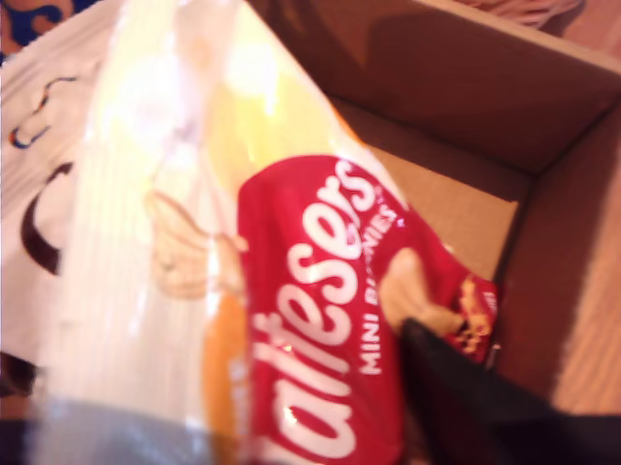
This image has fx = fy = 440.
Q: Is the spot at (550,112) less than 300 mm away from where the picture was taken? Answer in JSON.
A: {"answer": true}
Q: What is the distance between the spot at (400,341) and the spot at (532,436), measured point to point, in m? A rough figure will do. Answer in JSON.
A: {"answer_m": 0.05}
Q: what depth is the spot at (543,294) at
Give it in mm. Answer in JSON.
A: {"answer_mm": 135}
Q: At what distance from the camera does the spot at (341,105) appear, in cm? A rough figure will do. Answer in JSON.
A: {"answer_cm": 20}
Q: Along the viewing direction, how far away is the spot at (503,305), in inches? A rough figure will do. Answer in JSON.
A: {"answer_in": 6}
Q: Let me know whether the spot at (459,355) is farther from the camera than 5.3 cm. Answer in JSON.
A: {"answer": true}
